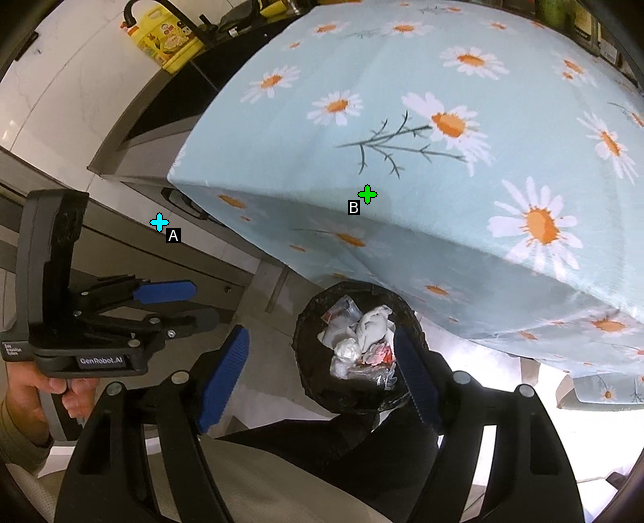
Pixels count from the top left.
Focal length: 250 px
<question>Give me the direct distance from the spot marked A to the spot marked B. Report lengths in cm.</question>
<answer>76.5 cm.</answer>
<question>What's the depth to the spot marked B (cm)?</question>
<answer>11.9 cm.</answer>
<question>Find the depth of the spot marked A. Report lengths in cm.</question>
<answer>65.9 cm.</answer>
